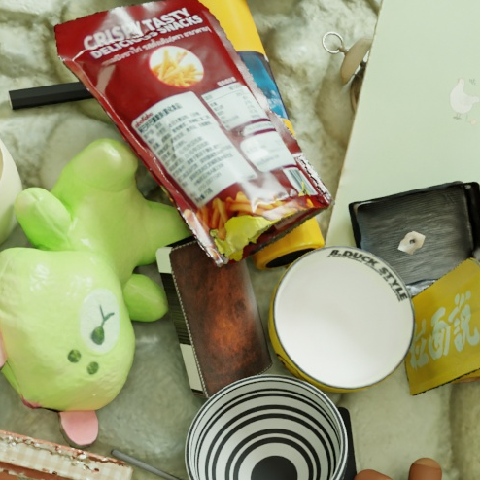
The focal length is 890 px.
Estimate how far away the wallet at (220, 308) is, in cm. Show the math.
Edge pixels: (190, 238), (232, 382)
Real span ≈ 11.7 cm
Span in the image = √((232 - 190)² + (382 - 238)²) = 150 px
Depth = focal length · real span / span in the image = 890 · 11.7 / 150 = 69.4 cm
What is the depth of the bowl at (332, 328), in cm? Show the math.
Edge pixels: (268, 320), (414, 320)
Real span ≈ 11.9 cm
Span in the image = 414 - 268 = 146 px
Depth = focal length · real span / span in the image = 890 · 11.9 / 146 = 72.5 cm
